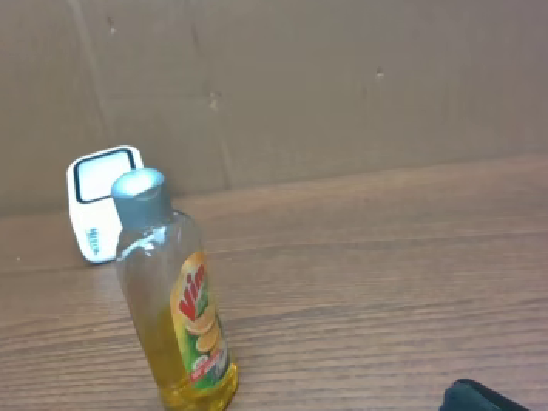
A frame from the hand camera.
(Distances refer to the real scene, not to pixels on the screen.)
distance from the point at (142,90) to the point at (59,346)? 34 cm
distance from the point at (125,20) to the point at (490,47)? 40 cm
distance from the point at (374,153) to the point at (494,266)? 23 cm
